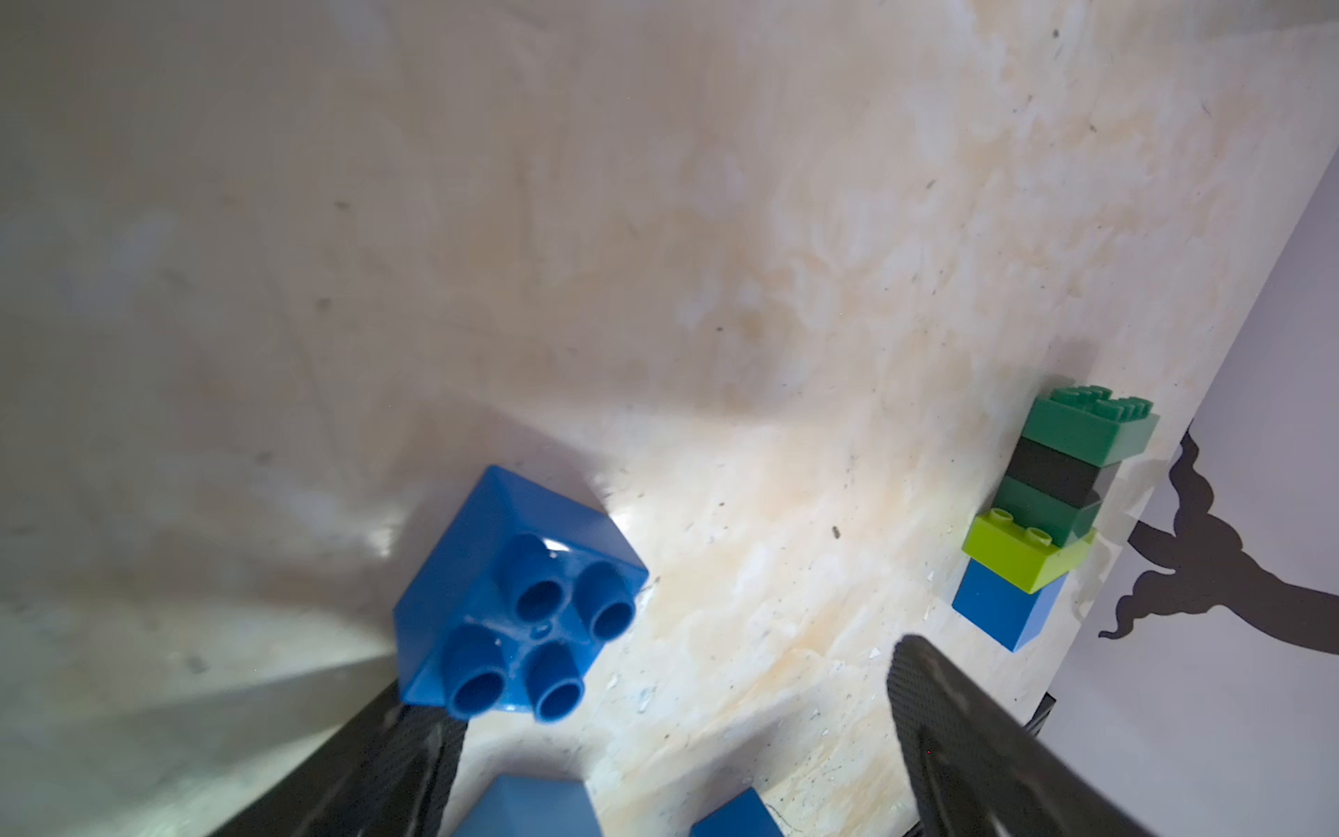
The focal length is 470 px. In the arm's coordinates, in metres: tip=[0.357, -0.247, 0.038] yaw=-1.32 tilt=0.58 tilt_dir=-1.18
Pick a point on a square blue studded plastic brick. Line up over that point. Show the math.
Square blue studded plastic brick: at (522, 602)
Going straight down, the gripper lands at: (620, 588)
Offset right in the image ≈ -0.027 m
Offset up in the image ≈ 0.028 m (measured parallel to the ground, though from here the point appears below the landing spot)
Image right, in the arm's axes = (cos(yaw), sin(yaw)) = (cos(-1.32), sin(-1.32)) = (0.248, -0.969)
Image up, in the arm's axes = (-sin(yaw), cos(yaw)) = (0.969, 0.248)
Move = offset right × image right + offset up × image up = -0.027 × (0.248, -0.969) + 0.028 × (0.969, 0.248) = (0.020, 0.033) m
Goal = tip + move = (0.357, -0.247) + (0.020, 0.033) = (0.377, -0.214) m
Distance to move = √(0.020² + 0.033²) = 0.039 m
Lined up before moving (within 0.02 m)? 0.039 ≥ 0.02, so no
